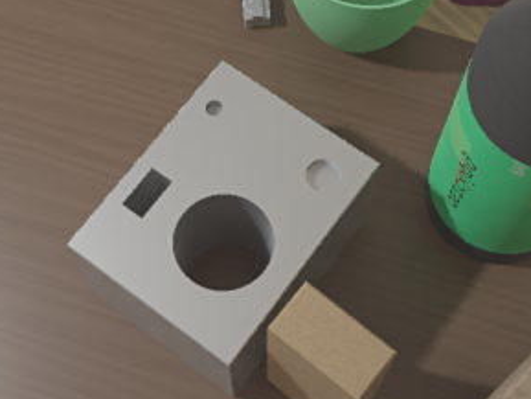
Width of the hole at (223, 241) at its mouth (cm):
4
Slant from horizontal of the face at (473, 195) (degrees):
90
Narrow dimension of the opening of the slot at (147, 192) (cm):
1
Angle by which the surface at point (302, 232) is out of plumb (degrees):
90
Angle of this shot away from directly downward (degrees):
20
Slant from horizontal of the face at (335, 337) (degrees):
0
